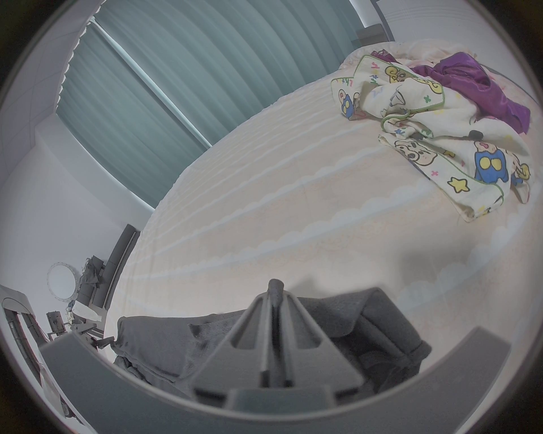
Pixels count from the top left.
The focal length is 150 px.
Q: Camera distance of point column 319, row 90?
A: Around 0.463 metres.
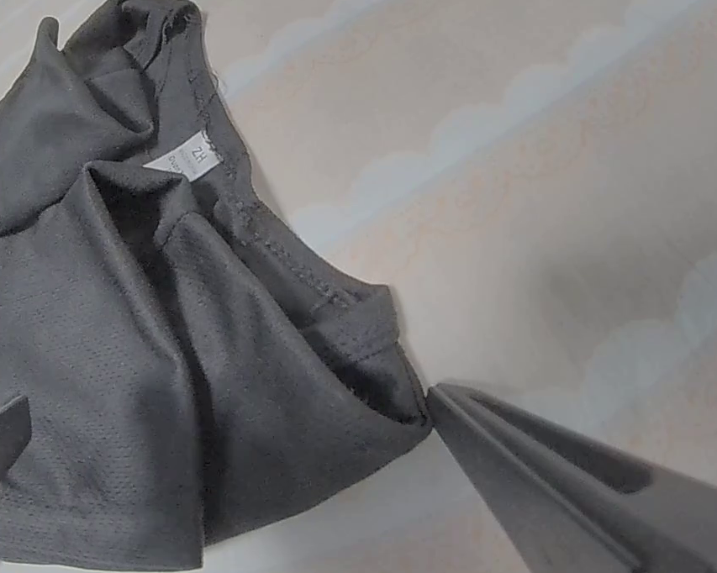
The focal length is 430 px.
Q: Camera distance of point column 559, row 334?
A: Around 0.113 metres.
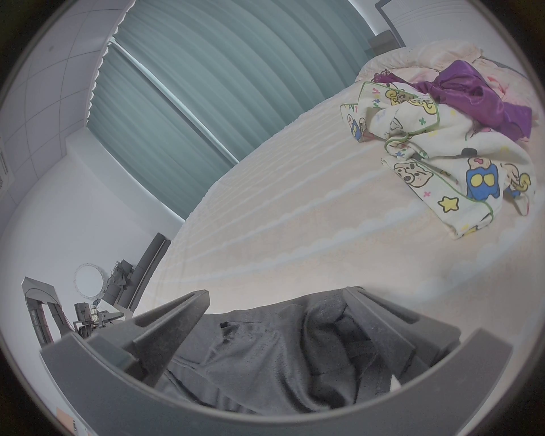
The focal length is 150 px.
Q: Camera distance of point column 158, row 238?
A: Around 1.928 metres.
